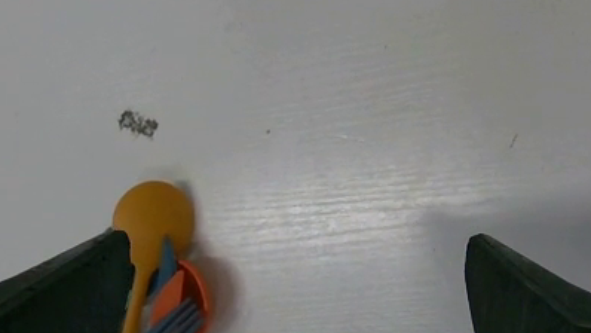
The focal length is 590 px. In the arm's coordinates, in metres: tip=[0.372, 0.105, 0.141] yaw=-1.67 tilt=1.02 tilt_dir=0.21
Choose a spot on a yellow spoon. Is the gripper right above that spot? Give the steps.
Yellow spoon: at (153, 210)
Where the gripper would land: (431, 234)
Gap right in the image ≈ -0.137 m
Gap up in the image ≈ 0.011 m
Image right, in the arm's axes = (cos(yaw), sin(yaw)) = (cos(-1.67), sin(-1.67)) = (-0.099, -0.995)
Image up, in the arm's axes = (-sin(yaw), cos(yaw)) = (0.995, -0.099)
Move = gap right · image right + gap up · image up = -0.137 · (-0.099, -0.995) + 0.011 · (0.995, -0.099) = (0.025, 0.135) m
New position = tip + move = (0.372, 0.105) + (0.025, 0.135) = (0.397, 0.240) m
Distance to move = √(0.025² + 0.135²) = 0.137 m
Lined up (within 0.02 m)? 0.137 ≥ 0.02, so no
